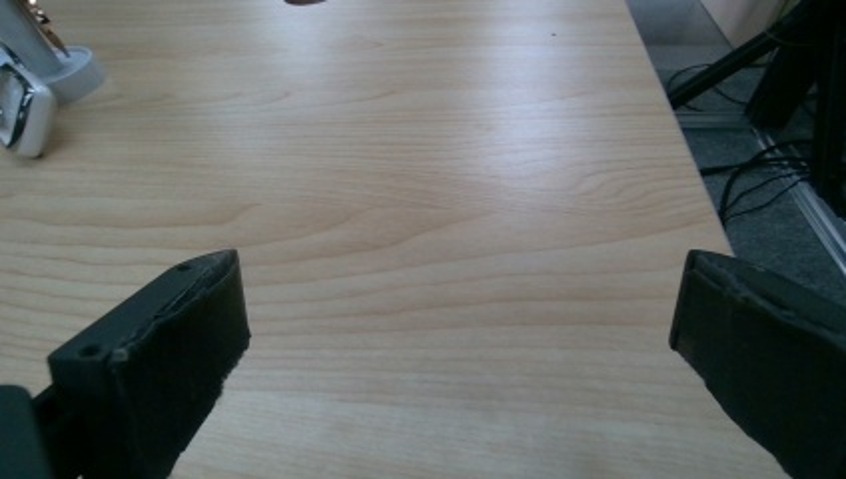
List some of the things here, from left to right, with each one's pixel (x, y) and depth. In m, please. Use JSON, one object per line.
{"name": "white cylindrical stand", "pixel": [78, 74], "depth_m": 0.280}
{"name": "black cable", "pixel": [783, 160], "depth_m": 1.114}
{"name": "black metal stand", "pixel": [809, 40], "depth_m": 1.034}

